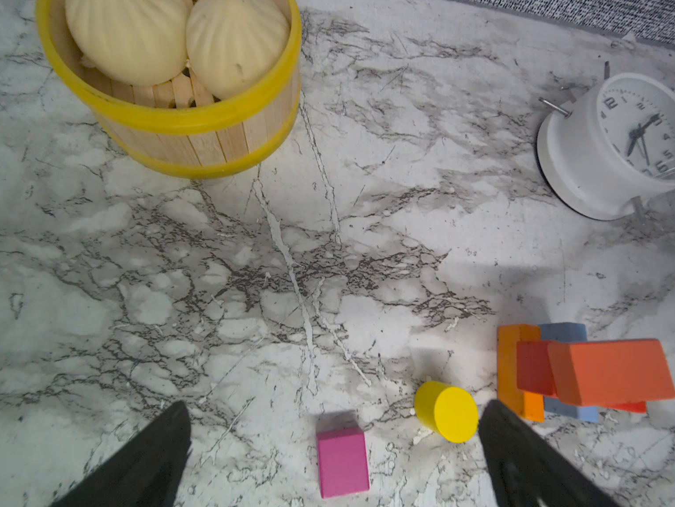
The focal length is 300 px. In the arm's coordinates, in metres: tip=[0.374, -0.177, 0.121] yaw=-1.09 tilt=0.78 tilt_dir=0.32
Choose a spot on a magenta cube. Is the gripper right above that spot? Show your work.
Magenta cube: pixel (342, 459)
Where the gripper would land: (304, 383)
Error right in the image: about 0.023 m
Error up in the image: about -0.040 m
Image right, in the arm's axes = (cos(yaw), sin(yaw)) = (cos(-1.09), sin(-1.09)) = (0.462, -0.887)
Image up, in the arm's axes = (-sin(yaw), cos(yaw)) = (0.887, 0.462)
Move = error right * image right + error up * image up = 0.023 * (0.462, -0.887) + (-0.040) * (0.887, 0.462) = (-0.025, -0.039) m
Goal = tip + move = (0.374, -0.177) + (-0.025, -0.039) = (0.349, -0.216) m
Distance to move = sqrt((-0.025)^2 + (-0.039)^2) = 0.046 m
Lined up (within 0.02 m)? 0.046 >= 0.02, so no
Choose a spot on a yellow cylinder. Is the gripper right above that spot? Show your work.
Yellow cylinder: pixel (446, 407)
Where the gripper would land: (304, 383)
Error right in the image: about 0.086 m
Error up in the image: about -0.013 m
Image right, in the arm's axes = (cos(yaw), sin(yaw)) = (cos(-1.09), sin(-1.09)) = (0.462, -0.887)
Image up, in the arm's axes = (-sin(yaw), cos(yaw)) = (0.887, 0.462)
Move = error right * image right + error up * image up = 0.086 * (0.462, -0.887) + (-0.013) * (0.887, 0.462) = (0.028, -0.082) m
Goal = tip + move = (0.374, -0.177) + (0.028, -0.082) = (0.402, -0.259) m
Distance to move = sqrt(0.028^2 + (-0.082)^2) = 0.087 m
Lined up (within 0.02 m)? 0.087 >= 0.02, so no
